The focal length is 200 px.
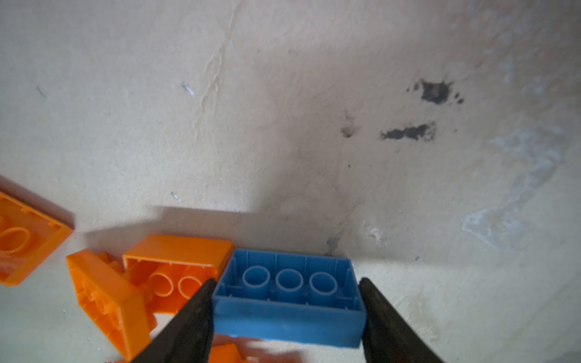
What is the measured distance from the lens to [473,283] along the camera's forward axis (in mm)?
111

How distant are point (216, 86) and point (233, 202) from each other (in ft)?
0.179

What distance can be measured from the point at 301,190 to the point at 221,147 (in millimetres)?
45

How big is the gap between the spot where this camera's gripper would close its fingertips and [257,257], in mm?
22

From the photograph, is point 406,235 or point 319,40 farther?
point 406,235

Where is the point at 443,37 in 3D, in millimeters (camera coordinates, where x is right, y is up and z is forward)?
(64, 54, 83)

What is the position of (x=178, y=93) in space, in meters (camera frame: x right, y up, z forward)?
(-0.052, 0.038, 0.097)

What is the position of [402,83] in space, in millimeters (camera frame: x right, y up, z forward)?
(50, 39, 89)

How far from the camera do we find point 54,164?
11.3cm

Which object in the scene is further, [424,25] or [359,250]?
[359,250]

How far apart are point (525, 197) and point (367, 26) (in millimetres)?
105

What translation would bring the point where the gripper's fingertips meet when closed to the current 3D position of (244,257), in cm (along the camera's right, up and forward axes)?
(-2.1, 1.3, 1.1)

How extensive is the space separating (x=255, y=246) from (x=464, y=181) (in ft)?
0.361

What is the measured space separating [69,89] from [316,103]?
0.122m

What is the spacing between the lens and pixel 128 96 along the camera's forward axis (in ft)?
0.327

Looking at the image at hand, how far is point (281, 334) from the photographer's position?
0.083 meters

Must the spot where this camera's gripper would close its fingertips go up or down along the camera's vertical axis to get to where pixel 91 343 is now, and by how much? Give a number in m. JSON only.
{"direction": "down", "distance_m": 0.063}

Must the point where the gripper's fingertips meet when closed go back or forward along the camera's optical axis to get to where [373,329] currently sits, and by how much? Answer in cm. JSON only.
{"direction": "back", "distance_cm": 1.8}

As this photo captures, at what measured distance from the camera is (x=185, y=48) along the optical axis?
9.2 cm

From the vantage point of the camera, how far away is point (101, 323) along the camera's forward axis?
0.104 metres

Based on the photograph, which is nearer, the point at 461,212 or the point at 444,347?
the point at 461,212

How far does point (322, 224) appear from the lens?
4.32 inches

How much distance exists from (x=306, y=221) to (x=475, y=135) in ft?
0.282

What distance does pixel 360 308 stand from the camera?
3.20 inches

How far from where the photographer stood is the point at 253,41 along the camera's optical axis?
8.9 centimetres
